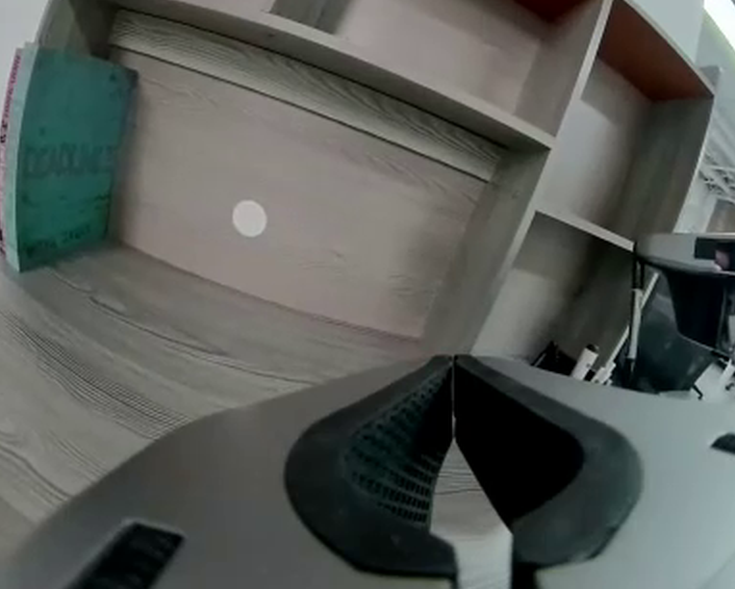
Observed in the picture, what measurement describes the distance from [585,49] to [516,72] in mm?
130

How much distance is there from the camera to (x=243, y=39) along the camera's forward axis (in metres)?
0.260

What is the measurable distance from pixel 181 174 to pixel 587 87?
2.020 feet

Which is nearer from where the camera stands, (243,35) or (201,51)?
(243,35)

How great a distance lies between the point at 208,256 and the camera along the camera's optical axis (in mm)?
423

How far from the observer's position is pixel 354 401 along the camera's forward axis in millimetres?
84

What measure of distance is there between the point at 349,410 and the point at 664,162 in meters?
0.527

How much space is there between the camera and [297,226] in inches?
15.65

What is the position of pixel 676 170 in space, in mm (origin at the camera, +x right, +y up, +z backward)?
(442, 155, -241)

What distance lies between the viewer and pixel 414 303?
0.450 metres

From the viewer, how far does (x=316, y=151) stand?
0.349 meters

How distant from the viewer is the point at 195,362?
311 millimetres

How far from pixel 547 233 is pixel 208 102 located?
1.745 feet

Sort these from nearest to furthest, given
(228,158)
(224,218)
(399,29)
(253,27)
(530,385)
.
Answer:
(530,385) < (253,27) < (399,29) < (228,158) < (224,218)

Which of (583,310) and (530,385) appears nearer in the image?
(530,385)

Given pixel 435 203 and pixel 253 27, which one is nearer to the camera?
pixel 253 27

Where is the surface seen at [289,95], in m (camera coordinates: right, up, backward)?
(-0.109, 0.234, -0.308)

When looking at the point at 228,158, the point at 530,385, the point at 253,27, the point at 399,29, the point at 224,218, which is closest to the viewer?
the point at 530,385

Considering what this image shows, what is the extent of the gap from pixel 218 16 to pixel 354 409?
0.333m

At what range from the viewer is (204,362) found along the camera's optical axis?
12.45 inches

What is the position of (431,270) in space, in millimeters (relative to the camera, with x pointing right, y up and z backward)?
(94, 34, -425)

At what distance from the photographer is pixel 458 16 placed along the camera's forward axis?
0.827ft

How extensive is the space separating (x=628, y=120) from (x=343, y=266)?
529 millimetres
